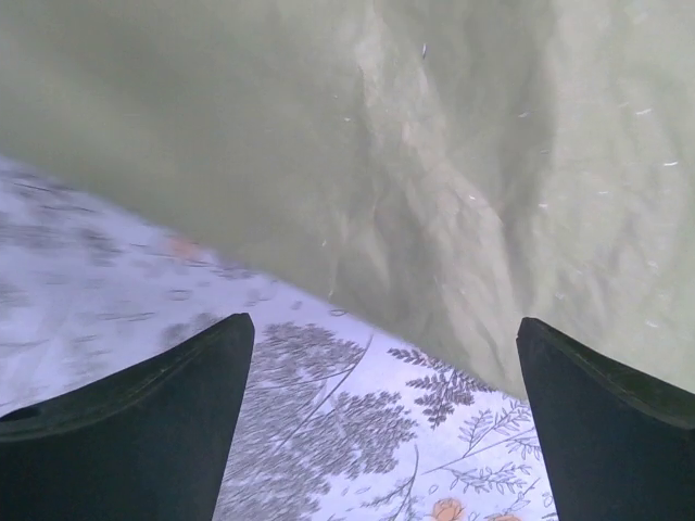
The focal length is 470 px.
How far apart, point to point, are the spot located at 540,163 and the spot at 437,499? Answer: 7.6 inches
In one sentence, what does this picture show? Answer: A wrinkled, pale green sheet of material lies over a whitish surface printed with grey plants and some orange spots, with two dark gripper fingers at the bottom corners.
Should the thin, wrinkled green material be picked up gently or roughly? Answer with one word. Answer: Gently
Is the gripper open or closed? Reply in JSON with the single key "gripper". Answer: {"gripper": "open"}
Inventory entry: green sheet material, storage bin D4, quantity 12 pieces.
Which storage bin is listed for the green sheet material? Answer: The green sheet material is listed in storage bin D4.
